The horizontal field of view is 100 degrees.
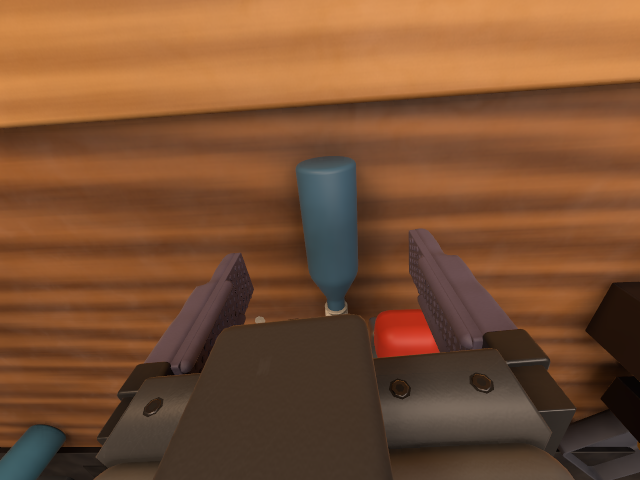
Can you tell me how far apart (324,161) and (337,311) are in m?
0.162

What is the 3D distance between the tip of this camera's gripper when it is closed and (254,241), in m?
0.160

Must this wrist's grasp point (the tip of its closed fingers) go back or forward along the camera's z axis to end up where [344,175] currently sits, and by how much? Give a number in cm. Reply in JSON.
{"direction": "forward", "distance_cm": 5.5}

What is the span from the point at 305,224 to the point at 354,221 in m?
0.044

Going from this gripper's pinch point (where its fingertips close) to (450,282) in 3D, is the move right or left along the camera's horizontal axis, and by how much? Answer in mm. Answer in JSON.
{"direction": "right", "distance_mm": 47}

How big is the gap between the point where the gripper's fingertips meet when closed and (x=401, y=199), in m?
0.147

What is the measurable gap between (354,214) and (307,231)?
0.045m

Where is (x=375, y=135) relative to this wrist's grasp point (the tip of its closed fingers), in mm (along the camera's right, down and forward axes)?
(47, -107, 84)

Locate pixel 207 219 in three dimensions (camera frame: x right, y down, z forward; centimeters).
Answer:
(-12.0, -2.2, 28.6)

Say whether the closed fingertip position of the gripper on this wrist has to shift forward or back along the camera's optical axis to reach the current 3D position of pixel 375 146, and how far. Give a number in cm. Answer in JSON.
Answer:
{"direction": "forward", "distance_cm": 8.8}

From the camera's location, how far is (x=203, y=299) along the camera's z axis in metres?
0.119

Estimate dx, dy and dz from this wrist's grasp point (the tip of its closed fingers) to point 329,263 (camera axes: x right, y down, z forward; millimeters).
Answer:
(5, 9, 90)

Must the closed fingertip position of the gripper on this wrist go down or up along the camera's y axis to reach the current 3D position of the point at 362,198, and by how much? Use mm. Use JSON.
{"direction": "up", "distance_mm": 55}

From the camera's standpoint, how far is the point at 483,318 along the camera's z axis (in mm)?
86

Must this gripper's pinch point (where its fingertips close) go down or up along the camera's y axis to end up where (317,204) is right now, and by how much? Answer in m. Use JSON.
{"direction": "up", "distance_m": 0.042}

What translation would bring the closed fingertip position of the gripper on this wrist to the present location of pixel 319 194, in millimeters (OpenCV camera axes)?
(-4, -49, 58)

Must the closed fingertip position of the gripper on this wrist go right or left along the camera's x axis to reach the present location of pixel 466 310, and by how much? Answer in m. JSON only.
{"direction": "right", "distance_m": 0.046}

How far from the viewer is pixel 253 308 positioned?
13.64 inches

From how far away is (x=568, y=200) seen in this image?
0.266 m

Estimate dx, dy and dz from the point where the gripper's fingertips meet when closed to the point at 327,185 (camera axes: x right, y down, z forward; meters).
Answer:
(0.002, -0.056, 0.054)
